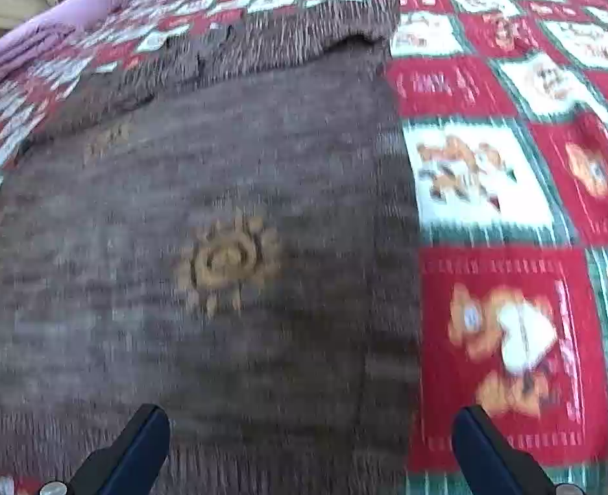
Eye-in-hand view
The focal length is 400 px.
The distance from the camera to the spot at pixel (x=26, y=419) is 16.7 cm.
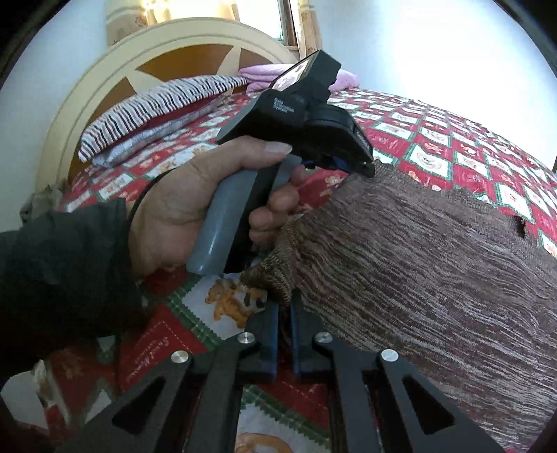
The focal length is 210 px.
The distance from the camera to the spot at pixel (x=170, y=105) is 49.1 cm.
